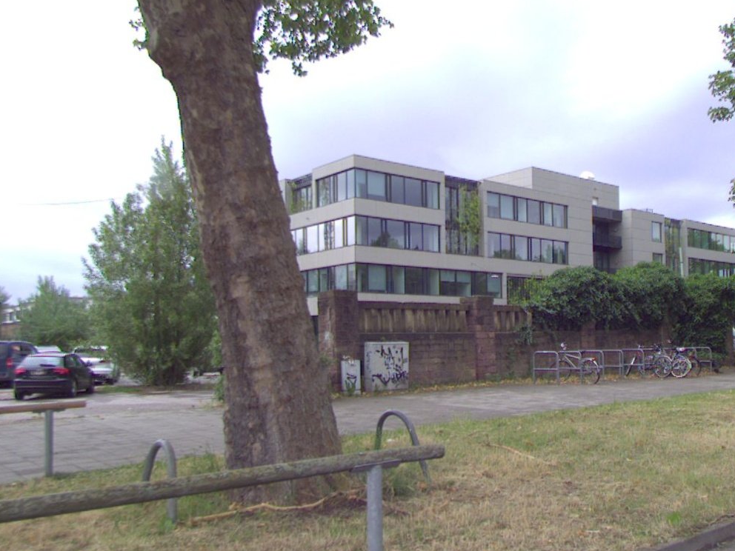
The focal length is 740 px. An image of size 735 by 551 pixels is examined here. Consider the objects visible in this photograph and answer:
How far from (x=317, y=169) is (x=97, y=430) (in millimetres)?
54295

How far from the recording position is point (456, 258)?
2622 inches

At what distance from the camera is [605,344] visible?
23.7 metres

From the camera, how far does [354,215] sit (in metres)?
60.6

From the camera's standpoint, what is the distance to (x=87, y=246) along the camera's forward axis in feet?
90.6

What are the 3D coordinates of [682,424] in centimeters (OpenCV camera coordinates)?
(468, 213, 1047)

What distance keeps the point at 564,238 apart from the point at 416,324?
60281mm

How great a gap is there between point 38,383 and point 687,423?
2002cm

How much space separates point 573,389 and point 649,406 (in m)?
4.09

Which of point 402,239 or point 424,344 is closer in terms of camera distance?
point 424,344

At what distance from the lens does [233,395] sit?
620 cm

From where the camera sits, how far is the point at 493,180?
2766 inches

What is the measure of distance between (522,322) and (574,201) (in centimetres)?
5950

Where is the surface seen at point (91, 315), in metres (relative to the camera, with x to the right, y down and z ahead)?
(-9.75, 1.41, 27.29)

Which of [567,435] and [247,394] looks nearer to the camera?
[247,394]

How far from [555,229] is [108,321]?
5633cm

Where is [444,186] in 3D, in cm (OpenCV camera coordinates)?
(699, -766, 6634)

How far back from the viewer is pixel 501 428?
10536 mm

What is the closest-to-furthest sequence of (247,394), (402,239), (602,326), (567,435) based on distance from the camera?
1. (247,394)
2. (567,435)
3. (602,326)
4. (402,239)

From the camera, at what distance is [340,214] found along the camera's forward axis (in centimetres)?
6181

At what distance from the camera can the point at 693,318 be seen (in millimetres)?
28579

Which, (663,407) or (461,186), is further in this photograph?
(461,186)

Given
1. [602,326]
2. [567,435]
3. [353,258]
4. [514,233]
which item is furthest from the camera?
[514,233]
